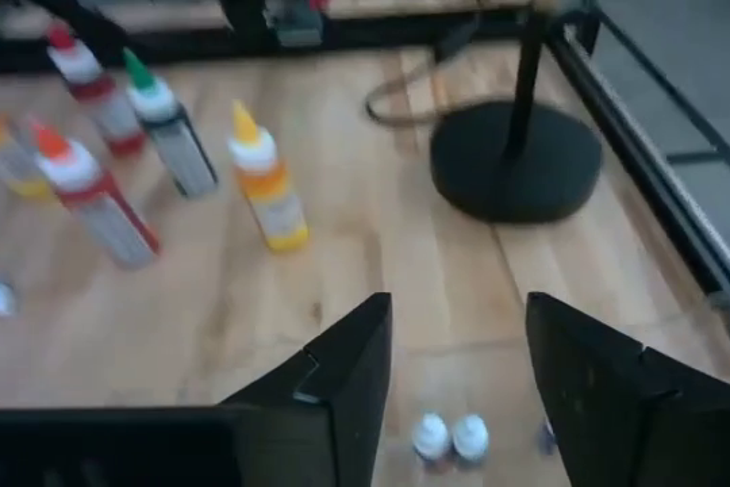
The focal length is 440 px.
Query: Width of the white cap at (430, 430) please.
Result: About 0.7 in.
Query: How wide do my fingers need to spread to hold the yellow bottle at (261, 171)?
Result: About 1.2 in.
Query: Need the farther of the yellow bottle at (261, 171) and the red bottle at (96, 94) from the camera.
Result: The red bottle.
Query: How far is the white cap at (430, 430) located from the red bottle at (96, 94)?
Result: About 15.5 in.
